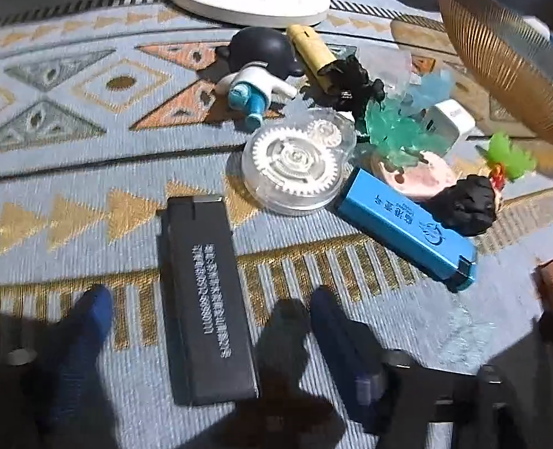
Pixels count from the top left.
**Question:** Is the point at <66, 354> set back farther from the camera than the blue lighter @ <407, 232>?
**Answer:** No.

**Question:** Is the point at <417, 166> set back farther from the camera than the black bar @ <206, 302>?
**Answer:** Yes.

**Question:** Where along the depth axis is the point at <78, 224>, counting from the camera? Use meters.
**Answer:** Around 0.127 meters.

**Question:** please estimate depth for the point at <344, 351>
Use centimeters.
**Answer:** Around 8.7 centimeters.

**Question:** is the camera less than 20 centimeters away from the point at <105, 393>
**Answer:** Yes.

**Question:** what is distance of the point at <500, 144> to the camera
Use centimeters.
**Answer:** Around 21.3 centimeters.

